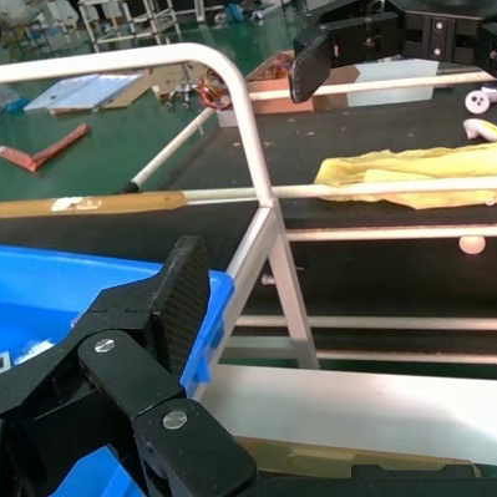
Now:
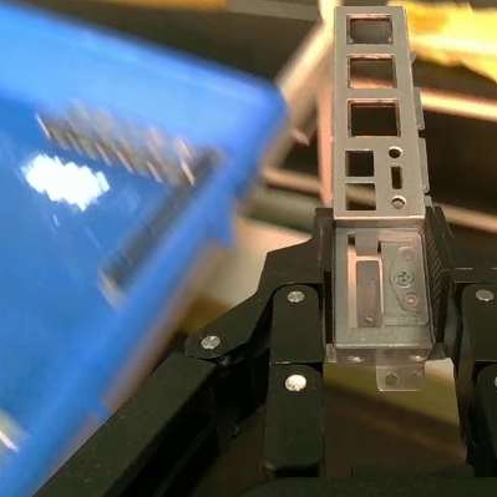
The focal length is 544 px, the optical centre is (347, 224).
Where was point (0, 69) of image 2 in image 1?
[36, 289]
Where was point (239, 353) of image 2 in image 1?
on the gripper
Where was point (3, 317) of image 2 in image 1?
hidden
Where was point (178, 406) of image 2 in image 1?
on the gripper
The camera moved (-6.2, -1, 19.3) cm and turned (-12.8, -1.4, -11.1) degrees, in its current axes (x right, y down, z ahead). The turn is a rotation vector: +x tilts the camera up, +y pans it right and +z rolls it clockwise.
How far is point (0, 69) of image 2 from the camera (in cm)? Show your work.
Same point in image 1: (36, 289)
Lens distortion: small
Without the rotation = (36, 289) rotated by (12.8, 1.4, 11.1) degrees = (55, 108)
Parallax in x = 55 - 0 = 55 px
Pixels from centre = 55 - 347 = -292 px
Depth = (focal length * move right - pixels from centre * move ahead) / parallax = (544 * (-6.2) - (-292) * 19.3) / 55 = (-3372.8 - (-5635.6)) / 55 = 2262.8 / 55 = 41.1 cm
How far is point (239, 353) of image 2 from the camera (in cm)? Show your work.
Same point in image 1: it moves with the camera, so can't triangulate
Depth ~ 10.7 cm
